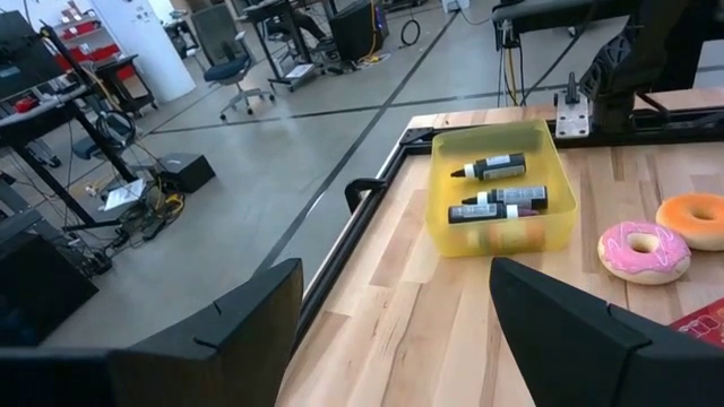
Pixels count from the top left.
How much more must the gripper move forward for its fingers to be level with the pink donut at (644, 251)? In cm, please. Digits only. 28
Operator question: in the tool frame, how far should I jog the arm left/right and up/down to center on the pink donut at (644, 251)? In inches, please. 12 right, 5 down
